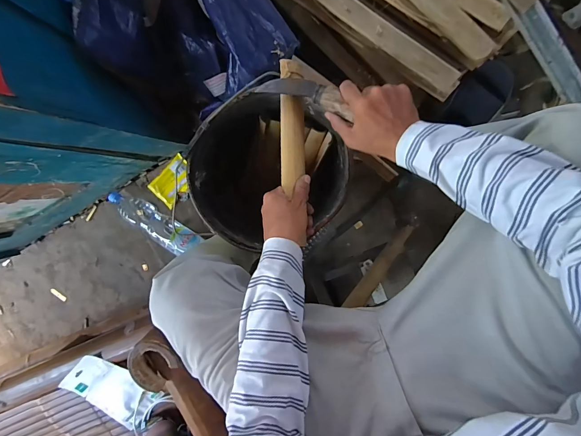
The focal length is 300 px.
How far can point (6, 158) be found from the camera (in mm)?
475

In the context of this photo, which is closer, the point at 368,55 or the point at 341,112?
the point at 341,112

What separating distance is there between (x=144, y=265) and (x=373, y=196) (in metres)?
0.752

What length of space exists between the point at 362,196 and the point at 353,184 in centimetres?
4.9

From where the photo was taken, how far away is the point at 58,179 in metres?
0.651

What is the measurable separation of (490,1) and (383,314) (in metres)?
0.601

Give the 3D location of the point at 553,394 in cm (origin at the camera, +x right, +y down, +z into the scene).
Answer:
(29.4, 19.7, 33.9)

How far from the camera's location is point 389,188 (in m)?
0.876

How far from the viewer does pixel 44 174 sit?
1.930 ft

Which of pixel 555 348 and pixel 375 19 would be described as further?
pixel 375 19

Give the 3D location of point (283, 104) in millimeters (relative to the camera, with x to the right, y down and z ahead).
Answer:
(-11, -177, 482)

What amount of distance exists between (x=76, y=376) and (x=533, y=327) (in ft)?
2.717

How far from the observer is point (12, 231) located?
2.611ft

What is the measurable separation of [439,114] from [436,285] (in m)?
0.495

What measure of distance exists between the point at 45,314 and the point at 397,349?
1178 mm

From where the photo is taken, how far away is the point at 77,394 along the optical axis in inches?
26.24

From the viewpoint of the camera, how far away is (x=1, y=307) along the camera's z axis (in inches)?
40.14

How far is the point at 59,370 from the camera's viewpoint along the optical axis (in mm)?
640

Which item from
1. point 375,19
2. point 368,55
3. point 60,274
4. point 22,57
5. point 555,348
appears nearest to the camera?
point 555,348

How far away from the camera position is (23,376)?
67.0 centimetres

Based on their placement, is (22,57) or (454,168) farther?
(22,57)

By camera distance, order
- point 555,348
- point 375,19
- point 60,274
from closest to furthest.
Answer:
point 555,348
point 375,19
point 60,274

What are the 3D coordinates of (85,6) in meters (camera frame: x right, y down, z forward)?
(-0.349, -0.360, 0.523)
